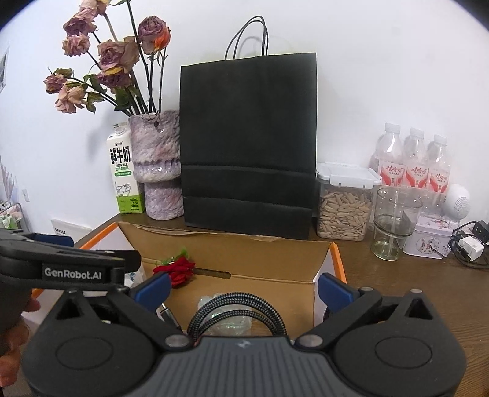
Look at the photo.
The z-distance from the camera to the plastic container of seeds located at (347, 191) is 359 mm.
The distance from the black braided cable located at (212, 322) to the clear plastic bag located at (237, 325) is 22 mm.
